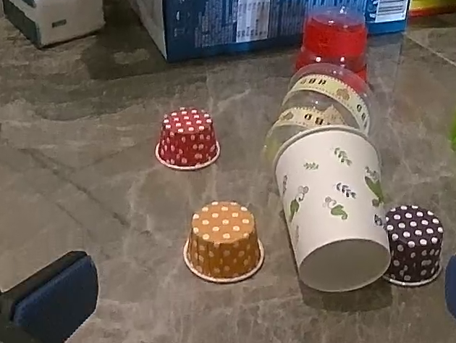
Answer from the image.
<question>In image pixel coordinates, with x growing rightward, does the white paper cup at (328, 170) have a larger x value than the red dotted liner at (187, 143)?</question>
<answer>yes</answer>
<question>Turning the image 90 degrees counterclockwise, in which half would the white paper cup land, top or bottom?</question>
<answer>top</answer>
